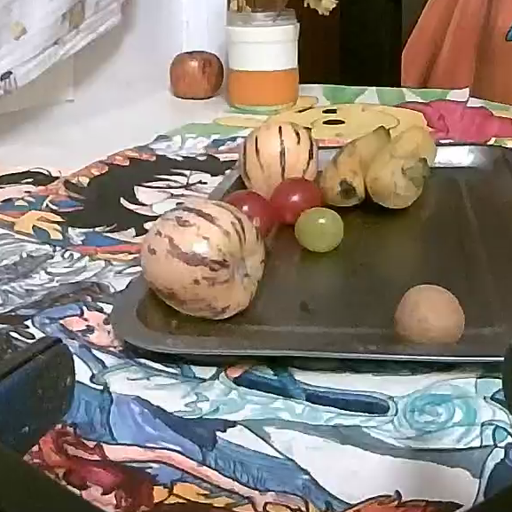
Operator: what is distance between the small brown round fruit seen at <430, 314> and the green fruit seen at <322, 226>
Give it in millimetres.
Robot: Close to 118 millimetres.
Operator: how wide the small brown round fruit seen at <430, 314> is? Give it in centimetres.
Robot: 2.6 centimetres, roughly.
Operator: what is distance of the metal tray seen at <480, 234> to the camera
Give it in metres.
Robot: Roughly 0.360 metres.
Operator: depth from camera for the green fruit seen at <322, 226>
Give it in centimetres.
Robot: It's 34.8 centimetres away.
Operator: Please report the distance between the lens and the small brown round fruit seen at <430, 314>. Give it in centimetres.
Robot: Approximately 23.8 centimetres.
